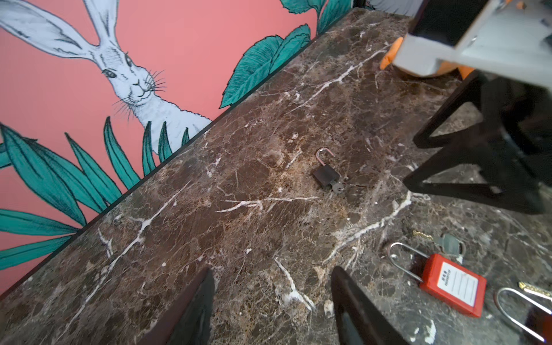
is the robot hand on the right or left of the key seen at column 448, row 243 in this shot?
Left.
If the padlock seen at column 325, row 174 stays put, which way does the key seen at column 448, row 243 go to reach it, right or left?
Left.
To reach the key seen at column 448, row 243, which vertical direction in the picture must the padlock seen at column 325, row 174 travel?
Down.
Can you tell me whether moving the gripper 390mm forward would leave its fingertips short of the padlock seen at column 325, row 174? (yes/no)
No.
